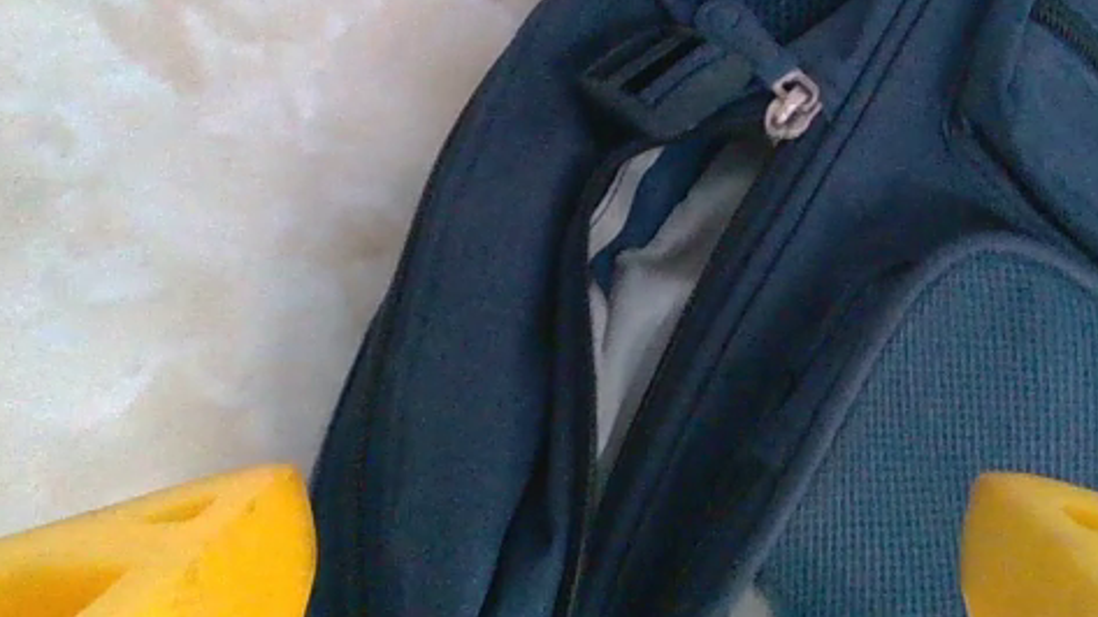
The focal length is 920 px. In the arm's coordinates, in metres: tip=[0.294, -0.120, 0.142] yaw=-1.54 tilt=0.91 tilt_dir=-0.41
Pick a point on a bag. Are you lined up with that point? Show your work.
Bag: pixel (932, 147)
Spot straight below the gripper: (430, 509)
Offset right in the picture ≈ 0.103 m
Offset up in the picture ≈ 0.079 m
Picture right, in the arm's axes = (cos(yaw), sin(yaw)) = (cos(-1.54), sin(-1.54)) = (0.031, -1.000)
Picture up, in the arm's axes = (-sin(yaw), cos(yaw)) = (1.000, 0.031)
Move = offset right · picture right + offset up · picture up = 0.103 · (0.031, -1.000) + 0.079 · (1.000, 0.031) = (0.082, -0.101) m
Goal = tip + move = (0.294, -0.120) + (0.082, -0.101) = (0.376, -0.221) m
Length of the move = √(0.082² + (-0.101)²) = 0.130 m
Lined up (within 0.02 m)? 0.130 ≥ 0.02, so no
